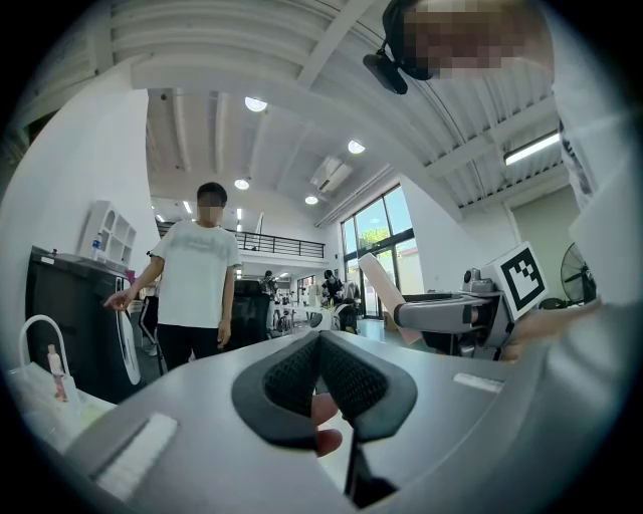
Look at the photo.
Question: How much further from the camera does point (415, 208) appear to be than point (205, 203)? Round it. Tell me briefly.
Answer: Around 279 centimeters deeper.

Question: Find the depth of point (195, 290). Round it. Tell me briefly.
Answer: 68 centimeters.

Question: What's the depth of point (240, 312) in this frame? Round it. Tell me briefly.
Answer: Around 140 centimeters.

Question: How far do you reckon point (423, 207) is from point (234, 178)? Round it. Tell me briefly.
Answer: Close to 658 centimeters.

Question: In this photo, does point (234, 178) lie less than 390 centimeters from the point the shot was taken from? True or false?
Answer: False

